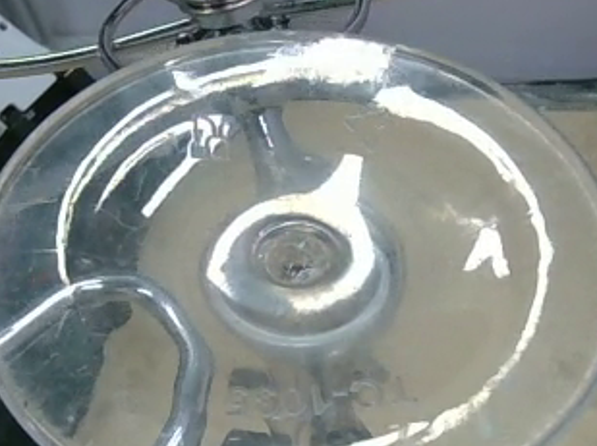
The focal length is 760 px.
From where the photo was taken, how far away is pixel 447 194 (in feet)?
0.28

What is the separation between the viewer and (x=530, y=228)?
83 mm

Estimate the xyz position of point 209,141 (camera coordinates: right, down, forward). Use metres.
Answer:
(-0.011, -0.009, 0.093)

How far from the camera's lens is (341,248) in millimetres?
84

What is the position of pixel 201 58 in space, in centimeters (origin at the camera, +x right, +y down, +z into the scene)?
(-1.2, -2.0, 9.9)

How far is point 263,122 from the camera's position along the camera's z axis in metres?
0.09

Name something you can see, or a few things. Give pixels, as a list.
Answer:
- wine glass [294, 267]

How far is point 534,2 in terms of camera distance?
638mm

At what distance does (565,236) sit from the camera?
3.19 inches

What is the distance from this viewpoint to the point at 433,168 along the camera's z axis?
0.09m

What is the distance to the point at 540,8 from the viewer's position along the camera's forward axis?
2.098ft
